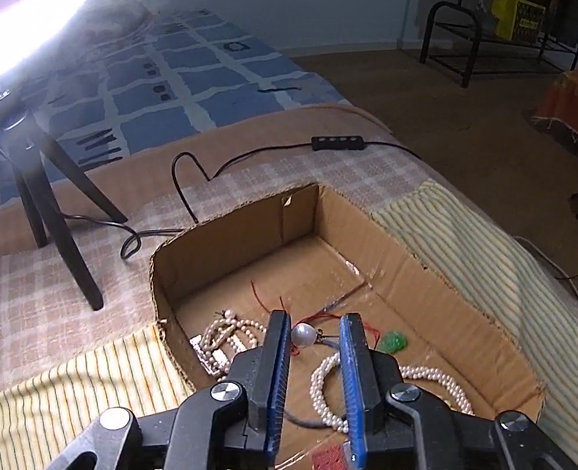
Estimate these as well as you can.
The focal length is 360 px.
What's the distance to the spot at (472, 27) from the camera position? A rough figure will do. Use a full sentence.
The depth of the spot at (472, 27) is 152 centimeters.
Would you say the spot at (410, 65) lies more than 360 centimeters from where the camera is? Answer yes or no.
no
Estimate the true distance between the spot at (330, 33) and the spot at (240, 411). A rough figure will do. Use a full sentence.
The spot at (330, 33) and the spot at (240, 411) sit about 193 centimeters from each other.
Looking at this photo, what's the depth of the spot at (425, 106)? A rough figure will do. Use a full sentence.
Seen from the camera, the spot at (425, 106) lies at a depth of 134 centimeters.
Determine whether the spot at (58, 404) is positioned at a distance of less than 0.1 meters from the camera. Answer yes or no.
no
